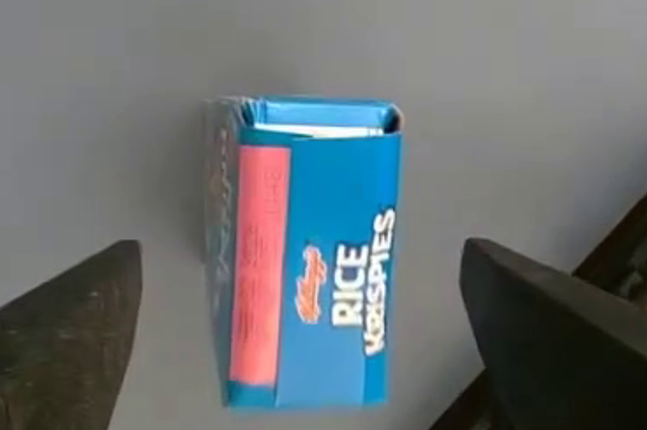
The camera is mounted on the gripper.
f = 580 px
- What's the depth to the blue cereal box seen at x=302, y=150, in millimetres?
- 130 millimetres
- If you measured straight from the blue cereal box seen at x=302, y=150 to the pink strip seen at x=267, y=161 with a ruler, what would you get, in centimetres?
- 0.8 centimetres
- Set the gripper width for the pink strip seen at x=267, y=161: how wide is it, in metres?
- 0.010 metres
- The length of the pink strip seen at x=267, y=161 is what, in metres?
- 0.058 metres
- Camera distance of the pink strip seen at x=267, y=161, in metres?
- 0.131 metres
